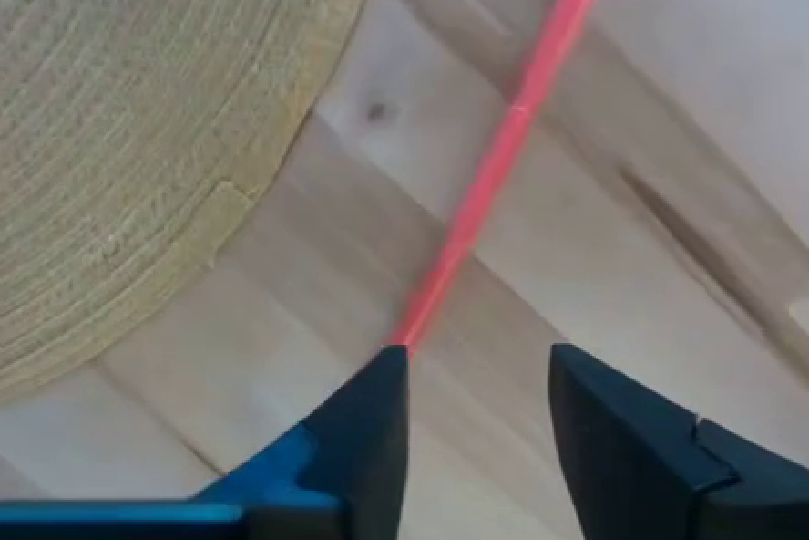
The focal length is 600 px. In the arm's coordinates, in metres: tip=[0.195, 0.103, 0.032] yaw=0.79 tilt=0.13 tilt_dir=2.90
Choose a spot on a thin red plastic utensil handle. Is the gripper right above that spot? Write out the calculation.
Thin red plastic utensil handle: at (461, 243)
Spot straight below the gripper: (490, 305)
Gap right in the picture ≈ -0.007 m
Gap up in the picture ≈ 0.017 m
Picture right, in the arm's axes = (cos(yaw), sin(yaw)) = (cos(0.79), sin(0.79)) = (0.704, 0.710)
Picture up, in the arm's axes = (-sin(yaw), cos(yaw)) = (-0.710, 0.704)
Move = gap right × picture right + gap up × picture up = -0.007 × (0.704, 0.710) + 0.017 × (-0.710, 0.704) = (-0.017, 0.007) m
New position = tip + move = (0.195, 0.103) + (-0.017, 0.007) = (0.178, 0.110) m
Distance to move = √((-0.017)² + 0.007²) = 0.018 m
Lined up (within 0.02 m)? 0.018 < 0.02, so yes
